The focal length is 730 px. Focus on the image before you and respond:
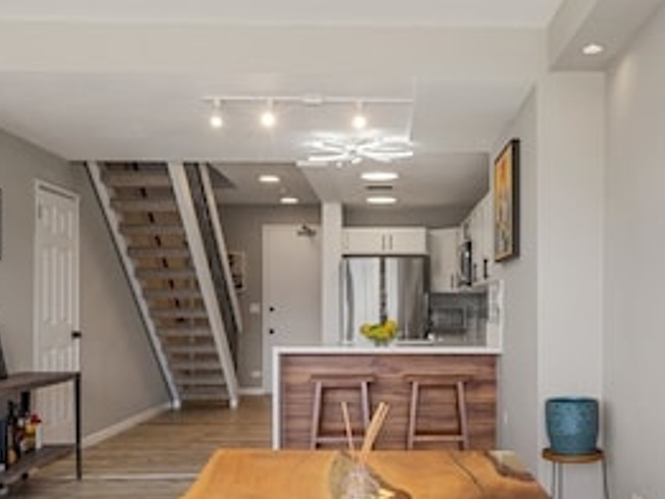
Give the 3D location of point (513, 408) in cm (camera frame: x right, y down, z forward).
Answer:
(112, 98, 433)

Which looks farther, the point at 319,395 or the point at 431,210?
the point at 431,210

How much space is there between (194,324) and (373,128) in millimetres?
4103

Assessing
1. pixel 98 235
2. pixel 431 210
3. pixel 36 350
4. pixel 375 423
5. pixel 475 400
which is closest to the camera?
pixel 375 423

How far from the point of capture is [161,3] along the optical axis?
3828 mm

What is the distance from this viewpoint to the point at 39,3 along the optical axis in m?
3.88

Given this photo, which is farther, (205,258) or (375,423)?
(205,258)

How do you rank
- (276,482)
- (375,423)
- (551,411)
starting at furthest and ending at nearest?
(551,411) → (276,482) → (375,423)

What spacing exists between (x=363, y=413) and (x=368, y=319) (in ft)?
12.1

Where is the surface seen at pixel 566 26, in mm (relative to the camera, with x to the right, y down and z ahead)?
(1124, -1050, 3454)

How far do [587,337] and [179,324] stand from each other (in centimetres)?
555

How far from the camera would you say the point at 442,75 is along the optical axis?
397 centimetres

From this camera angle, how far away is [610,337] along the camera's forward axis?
358 cm

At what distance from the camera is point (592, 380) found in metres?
3.68

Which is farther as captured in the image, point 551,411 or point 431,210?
point 431,210

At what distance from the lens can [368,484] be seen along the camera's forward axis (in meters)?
1.51

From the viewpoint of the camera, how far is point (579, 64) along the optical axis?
12.3 ft

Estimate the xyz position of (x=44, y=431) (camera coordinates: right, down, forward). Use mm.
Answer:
(-2253, 1466, 5981)

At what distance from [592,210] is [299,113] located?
77.9 inches

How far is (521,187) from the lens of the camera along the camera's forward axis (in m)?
4.36

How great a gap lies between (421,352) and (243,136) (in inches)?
78.3

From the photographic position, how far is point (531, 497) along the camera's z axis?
5.38 feet

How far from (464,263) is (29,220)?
13.3ft
